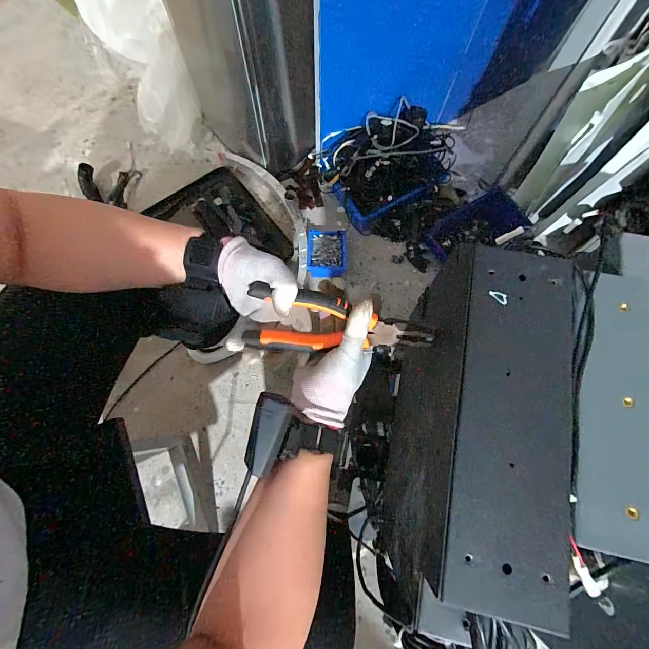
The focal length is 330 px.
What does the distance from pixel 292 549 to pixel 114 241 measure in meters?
0.33

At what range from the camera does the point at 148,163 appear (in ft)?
3.40

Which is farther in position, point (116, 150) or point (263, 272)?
point (116, 150)

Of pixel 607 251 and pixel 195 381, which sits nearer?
pixel 607 251

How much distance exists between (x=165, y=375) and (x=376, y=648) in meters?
0.79

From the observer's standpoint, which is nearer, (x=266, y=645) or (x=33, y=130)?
(x=266, y=645)

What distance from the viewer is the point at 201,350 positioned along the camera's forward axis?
0.78 meters

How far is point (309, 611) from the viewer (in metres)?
0.25

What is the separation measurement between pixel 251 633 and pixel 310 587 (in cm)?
5.0

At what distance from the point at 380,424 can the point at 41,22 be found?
6.236 ft

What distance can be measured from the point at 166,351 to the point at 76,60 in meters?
1.16

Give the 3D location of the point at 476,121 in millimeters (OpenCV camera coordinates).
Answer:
(476, -634, 1018)

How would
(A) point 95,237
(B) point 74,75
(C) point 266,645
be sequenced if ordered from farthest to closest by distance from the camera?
(B) point 74,75
(A) point 95,237
(C) point 266,645

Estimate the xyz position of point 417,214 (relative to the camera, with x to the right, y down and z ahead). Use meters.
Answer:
(0.257, -0.304, 0.899)

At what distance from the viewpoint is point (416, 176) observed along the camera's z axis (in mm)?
862

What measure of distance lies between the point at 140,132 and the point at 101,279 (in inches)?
39.72

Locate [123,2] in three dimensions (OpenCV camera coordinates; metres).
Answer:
(-0.566, -0.908, 0.917)

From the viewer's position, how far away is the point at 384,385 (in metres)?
0.66

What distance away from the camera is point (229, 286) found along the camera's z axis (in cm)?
35.4

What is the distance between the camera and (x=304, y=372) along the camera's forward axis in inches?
13.60

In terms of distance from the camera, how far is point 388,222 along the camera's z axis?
0.92 meters

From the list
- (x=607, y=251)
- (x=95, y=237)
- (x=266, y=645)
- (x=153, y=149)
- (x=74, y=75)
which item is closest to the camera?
(x=266, y=645)

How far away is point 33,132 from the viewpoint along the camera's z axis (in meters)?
1.08
